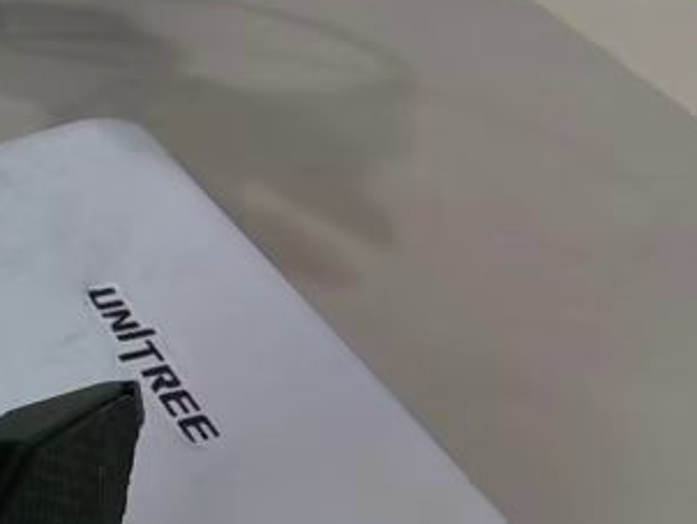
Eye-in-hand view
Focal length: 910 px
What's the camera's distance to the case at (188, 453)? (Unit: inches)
7.3 inches
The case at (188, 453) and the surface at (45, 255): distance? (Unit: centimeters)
7.2 centimeters
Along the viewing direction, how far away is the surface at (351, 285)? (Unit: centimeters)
26.3 centimeters
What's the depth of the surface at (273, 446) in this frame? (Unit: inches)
7.3 inches
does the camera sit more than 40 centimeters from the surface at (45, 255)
no
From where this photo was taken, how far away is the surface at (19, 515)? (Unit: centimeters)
7.0 centimeters
